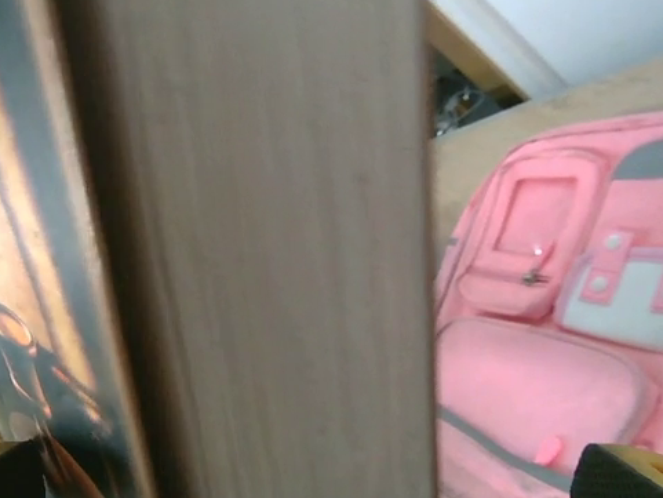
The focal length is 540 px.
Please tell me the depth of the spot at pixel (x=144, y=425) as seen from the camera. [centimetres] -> 6.2
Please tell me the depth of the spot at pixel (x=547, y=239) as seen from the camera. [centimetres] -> 47.8
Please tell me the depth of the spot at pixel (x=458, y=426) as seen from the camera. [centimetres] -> 42.3
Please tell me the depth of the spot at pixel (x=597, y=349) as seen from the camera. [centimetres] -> 36.7
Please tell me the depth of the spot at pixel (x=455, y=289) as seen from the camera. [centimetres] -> 54.8
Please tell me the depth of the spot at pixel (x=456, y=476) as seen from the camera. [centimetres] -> 39.5
